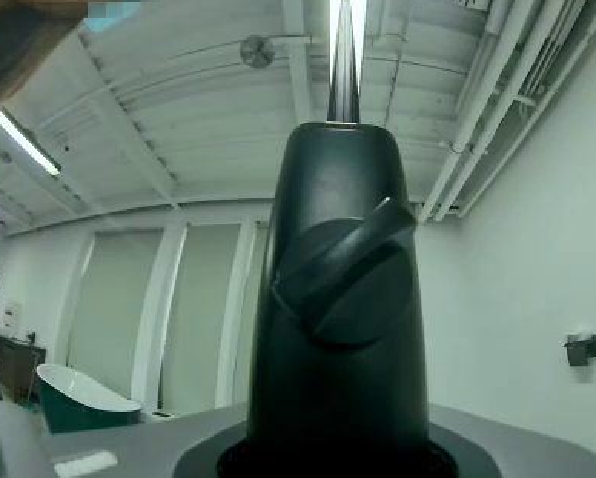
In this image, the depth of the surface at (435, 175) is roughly 2.01 m.
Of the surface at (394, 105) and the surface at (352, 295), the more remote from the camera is the surface at (394, 105).
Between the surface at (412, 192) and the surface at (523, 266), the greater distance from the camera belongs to the surface at (412, 192).
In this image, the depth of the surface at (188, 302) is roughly 2.23 m.
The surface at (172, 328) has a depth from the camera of 2.13 m.
